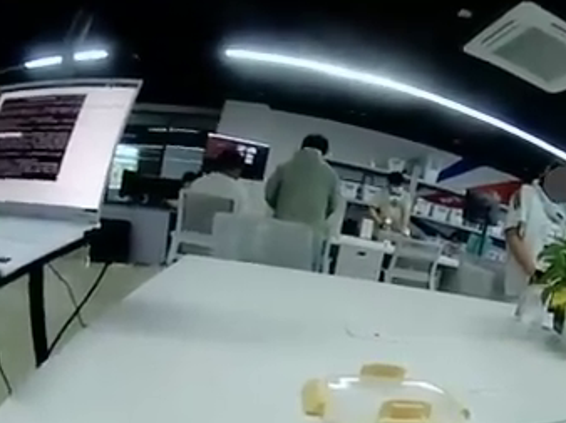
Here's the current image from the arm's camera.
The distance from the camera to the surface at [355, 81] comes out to 4.6 metres.
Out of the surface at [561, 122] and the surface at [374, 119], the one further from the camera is the surface at [374, 119].
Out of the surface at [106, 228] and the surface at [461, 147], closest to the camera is the surface at [106, 228].
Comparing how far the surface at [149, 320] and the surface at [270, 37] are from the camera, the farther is the surface at [270, 37].
